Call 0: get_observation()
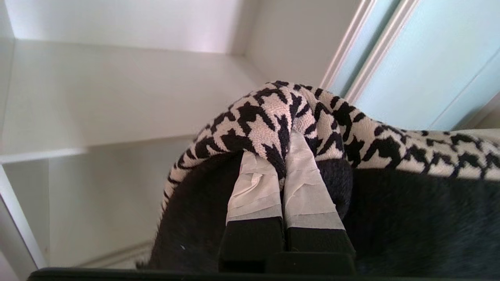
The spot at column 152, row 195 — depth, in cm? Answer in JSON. {"result_cm": 93.6}
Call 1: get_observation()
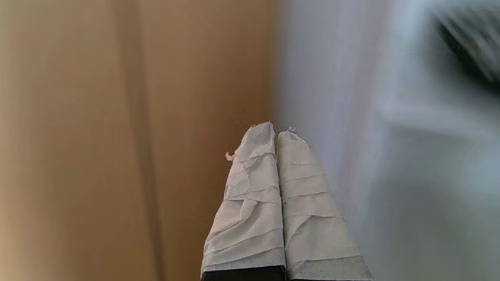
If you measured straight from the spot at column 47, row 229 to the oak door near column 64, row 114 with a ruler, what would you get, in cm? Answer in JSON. {"result_cm": 22.0}
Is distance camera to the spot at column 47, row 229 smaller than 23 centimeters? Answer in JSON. {"result": false}
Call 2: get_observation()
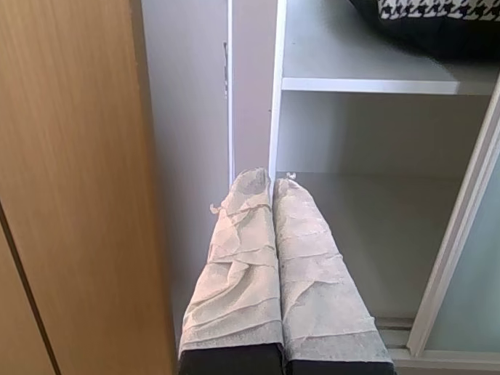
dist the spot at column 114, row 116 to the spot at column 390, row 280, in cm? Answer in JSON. {"result_cm": 74.0}
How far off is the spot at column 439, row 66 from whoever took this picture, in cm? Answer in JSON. {"result_cm": 67.9}
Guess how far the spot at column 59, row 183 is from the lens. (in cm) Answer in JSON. {"result_cm": 41.3}
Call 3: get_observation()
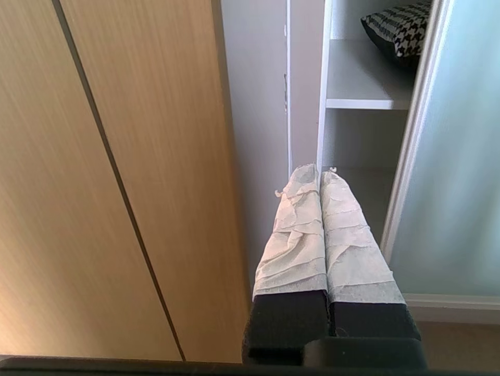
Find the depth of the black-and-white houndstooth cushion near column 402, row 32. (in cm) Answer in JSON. {"result_cm": 57.6}
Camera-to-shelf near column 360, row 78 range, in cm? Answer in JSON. {"result_cm": 69.5}
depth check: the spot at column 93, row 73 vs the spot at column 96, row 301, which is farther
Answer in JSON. {"result": "spot at column 96, row 301"}
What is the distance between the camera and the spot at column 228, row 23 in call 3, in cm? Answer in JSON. {"result_cm": 45.0}
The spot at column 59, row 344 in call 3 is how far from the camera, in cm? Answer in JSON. {"result_cm": 71.0}
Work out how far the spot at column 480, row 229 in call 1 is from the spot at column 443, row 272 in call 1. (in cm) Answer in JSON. {"result_cm": 19.7}
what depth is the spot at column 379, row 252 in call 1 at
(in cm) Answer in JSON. {"result_cm": 92.9}
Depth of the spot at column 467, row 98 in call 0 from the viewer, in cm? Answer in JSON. {"result_cm": 113.2}
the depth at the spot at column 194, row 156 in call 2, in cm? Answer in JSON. {"result_cm": 56.3}
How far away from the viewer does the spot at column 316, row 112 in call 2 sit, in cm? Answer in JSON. {"result_cm": 114.2}
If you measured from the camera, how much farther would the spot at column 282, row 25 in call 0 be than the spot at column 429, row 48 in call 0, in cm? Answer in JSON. {"result_cm": 18.3}
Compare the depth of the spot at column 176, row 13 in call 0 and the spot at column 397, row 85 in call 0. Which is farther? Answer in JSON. {"result": "spot at column 176, row 13 in call 0"}
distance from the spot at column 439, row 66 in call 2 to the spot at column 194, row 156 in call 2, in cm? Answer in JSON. {"result_cm": 36.7}
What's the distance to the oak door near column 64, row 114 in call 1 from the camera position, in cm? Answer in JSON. {"result_cm": 43.9}
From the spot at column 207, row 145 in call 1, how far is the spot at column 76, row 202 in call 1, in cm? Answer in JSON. {"result_cm": 22.1}
